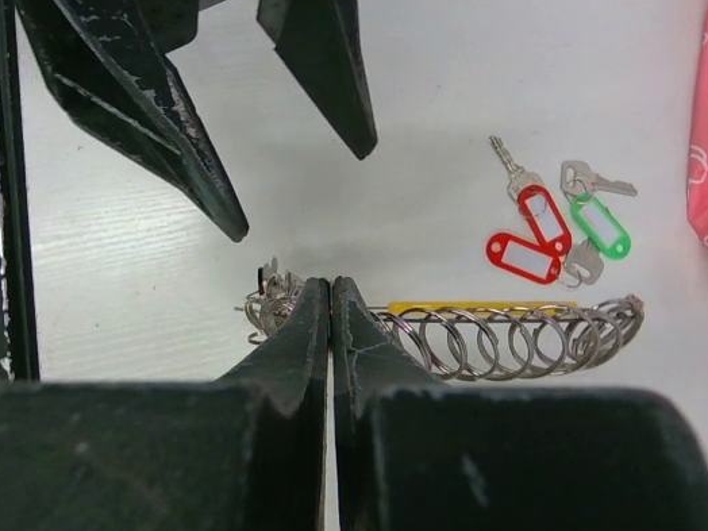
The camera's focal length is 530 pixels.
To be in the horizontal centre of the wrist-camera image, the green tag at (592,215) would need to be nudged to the left.
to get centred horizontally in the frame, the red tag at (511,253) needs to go left.
